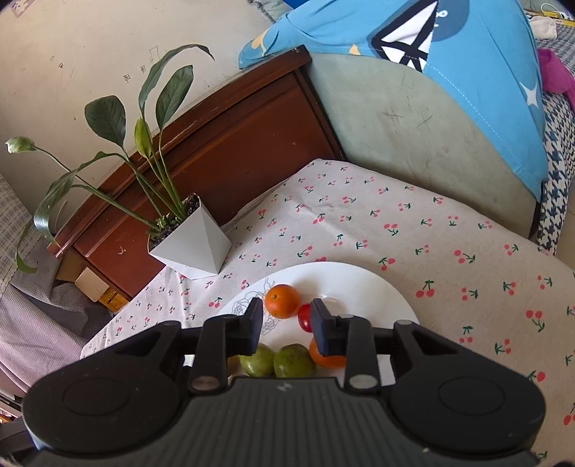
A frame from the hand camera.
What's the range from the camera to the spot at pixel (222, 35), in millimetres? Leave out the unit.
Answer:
564
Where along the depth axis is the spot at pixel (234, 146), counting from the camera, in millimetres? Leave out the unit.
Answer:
362
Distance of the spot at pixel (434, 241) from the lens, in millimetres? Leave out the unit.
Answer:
201
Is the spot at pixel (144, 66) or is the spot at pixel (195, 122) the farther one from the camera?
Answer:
spot at pixel (144, 66)
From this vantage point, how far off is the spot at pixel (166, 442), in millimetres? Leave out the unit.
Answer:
36
